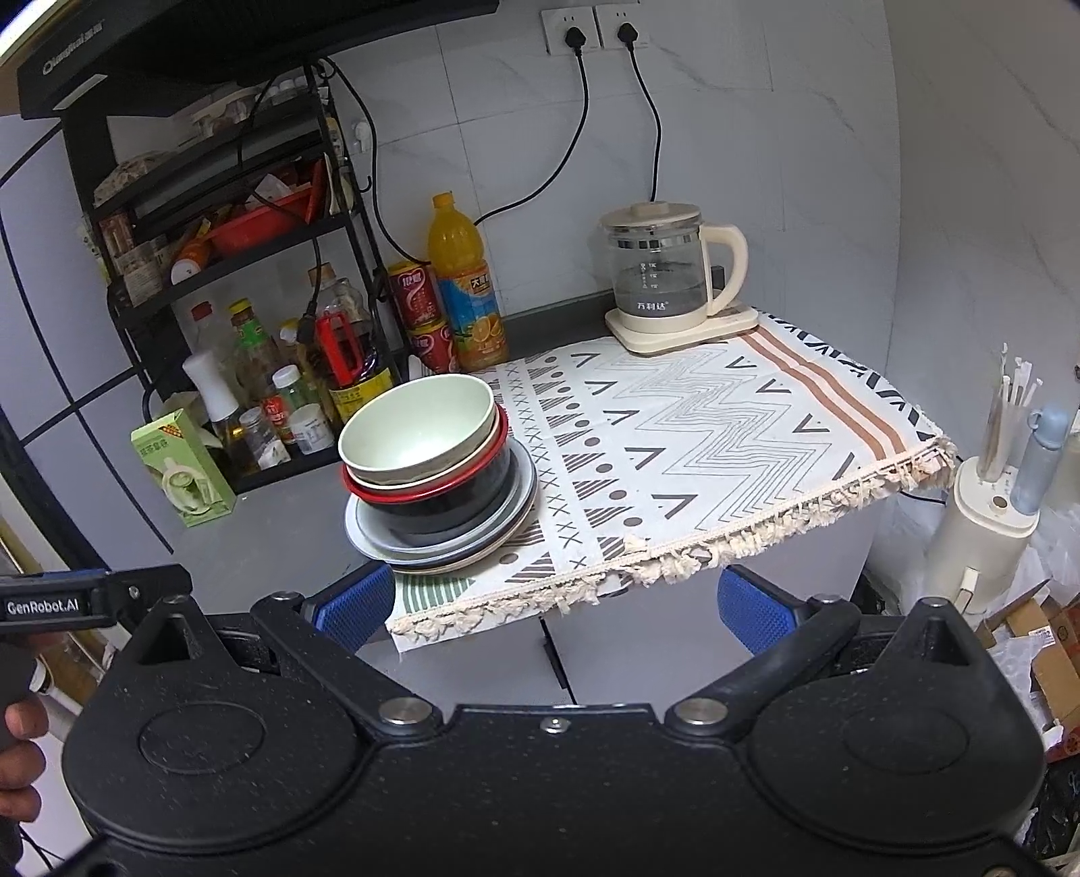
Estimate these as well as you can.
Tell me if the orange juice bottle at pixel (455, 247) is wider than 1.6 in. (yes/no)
yes
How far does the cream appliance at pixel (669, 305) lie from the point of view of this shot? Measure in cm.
Around 67.9 cm.
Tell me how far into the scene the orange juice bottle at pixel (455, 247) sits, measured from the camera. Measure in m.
About 0.660 m from the camera.
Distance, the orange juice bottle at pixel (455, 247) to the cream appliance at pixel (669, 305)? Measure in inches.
Around 12.3 in, point to point.
